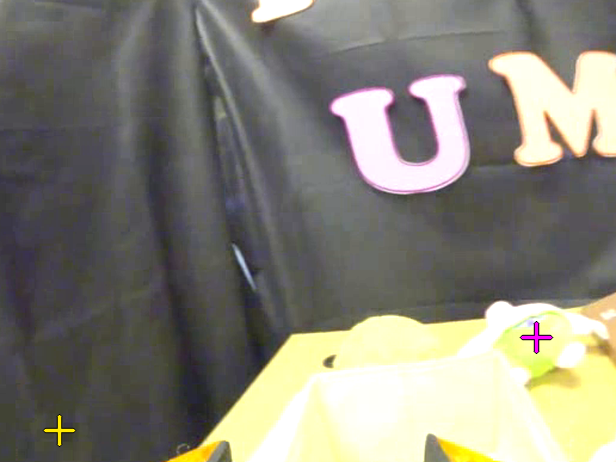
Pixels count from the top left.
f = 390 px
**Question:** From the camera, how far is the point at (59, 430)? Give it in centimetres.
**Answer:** 46.6

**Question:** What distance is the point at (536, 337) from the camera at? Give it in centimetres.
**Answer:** 43.9

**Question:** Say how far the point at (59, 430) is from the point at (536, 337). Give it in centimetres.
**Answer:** 75.3

